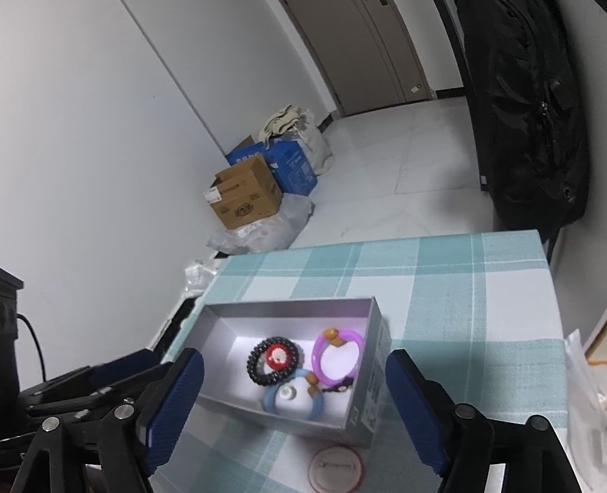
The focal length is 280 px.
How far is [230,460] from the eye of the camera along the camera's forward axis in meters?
0.189

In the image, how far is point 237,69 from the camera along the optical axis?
1.426 meters

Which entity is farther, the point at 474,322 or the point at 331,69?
the point at 331,69

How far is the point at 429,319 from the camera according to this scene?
0.223 meters

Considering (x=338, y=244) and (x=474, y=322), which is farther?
(x=338, y=244)

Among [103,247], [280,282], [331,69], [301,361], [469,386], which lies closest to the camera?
[469,386]

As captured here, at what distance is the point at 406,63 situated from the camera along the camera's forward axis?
1791mm

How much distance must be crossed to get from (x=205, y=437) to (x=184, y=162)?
1151 mm

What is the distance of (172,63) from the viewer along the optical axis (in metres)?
1.051

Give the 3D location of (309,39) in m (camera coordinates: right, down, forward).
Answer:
(0.059, -1.739, 1.919)

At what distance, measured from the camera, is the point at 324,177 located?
153.0 centimetres

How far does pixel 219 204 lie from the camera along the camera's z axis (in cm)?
115.2

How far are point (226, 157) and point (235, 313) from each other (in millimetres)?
1230

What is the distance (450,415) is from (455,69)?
2.408 m

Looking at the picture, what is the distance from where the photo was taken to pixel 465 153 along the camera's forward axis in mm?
1155

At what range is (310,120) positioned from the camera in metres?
1.474

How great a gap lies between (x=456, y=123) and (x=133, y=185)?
1.724 metres

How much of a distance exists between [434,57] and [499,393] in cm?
233.7

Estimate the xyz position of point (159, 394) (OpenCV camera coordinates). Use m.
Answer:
(-0.043, 0.044, 0.069)

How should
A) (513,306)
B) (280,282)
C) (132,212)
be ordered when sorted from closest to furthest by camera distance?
(513,306) → (280,282) → (132,212)

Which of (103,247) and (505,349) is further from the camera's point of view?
(103,247)

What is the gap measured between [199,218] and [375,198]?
76.3 cm

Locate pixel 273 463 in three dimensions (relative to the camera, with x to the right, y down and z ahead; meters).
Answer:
(-0.023, 0.170, 0.176)
